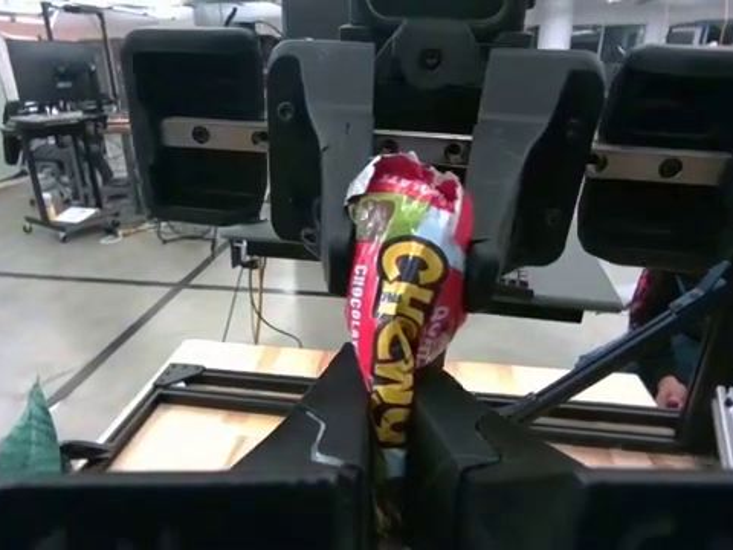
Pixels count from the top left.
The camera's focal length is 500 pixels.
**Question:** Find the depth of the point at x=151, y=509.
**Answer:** about 0.033m

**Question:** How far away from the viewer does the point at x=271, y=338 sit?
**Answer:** about 2.437m

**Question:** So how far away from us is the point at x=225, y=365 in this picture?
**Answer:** about 0.803m

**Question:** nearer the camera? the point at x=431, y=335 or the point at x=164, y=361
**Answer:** the point at x=431, y=335

